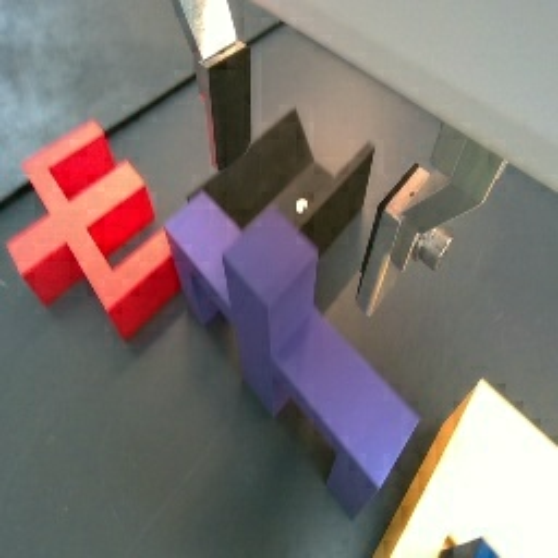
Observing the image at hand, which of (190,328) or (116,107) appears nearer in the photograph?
(190,328)

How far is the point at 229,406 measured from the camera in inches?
8.71

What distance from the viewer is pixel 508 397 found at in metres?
0.221

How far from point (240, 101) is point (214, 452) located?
0.497ft

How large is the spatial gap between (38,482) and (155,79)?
303mm

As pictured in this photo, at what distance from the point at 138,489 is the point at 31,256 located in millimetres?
147

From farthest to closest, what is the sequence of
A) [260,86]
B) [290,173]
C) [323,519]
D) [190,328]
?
[260,86], [290,173], [190,328], [323,519]

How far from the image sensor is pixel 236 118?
163 millimetres

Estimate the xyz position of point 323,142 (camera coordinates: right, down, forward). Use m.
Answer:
(0.051, -0.104, 0.340)

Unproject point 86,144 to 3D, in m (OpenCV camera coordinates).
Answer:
(-0.165, -0.091, 0.300)

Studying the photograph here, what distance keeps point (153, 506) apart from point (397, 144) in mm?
311

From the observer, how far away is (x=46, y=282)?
25.1cm

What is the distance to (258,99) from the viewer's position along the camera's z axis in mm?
375

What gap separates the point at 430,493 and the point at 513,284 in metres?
0.177

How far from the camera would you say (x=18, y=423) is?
21.8 centimetres

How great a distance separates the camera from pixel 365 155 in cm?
25.6

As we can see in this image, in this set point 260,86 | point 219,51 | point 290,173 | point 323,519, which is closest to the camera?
point 219,51

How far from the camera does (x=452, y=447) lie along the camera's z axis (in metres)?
0.155

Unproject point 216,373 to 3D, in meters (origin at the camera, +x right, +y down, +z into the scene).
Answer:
(-0.038, 0.047, 0.232)

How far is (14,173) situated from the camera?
0.307 metres

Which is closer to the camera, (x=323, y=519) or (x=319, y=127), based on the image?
(x=323, y=519)

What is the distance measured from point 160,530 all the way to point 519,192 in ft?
1.147
